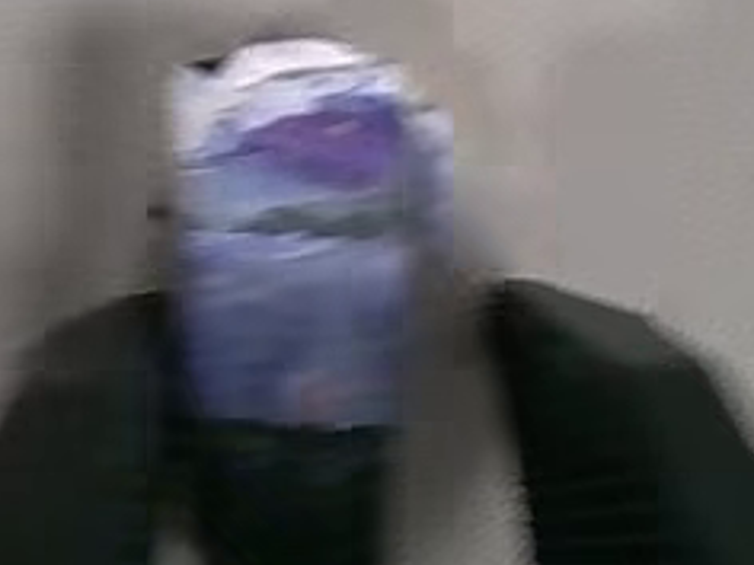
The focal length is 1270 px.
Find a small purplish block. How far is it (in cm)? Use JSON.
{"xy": [308, 202], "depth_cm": 8.9}
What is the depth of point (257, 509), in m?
0.091
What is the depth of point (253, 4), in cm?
11.9
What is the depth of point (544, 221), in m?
0.118
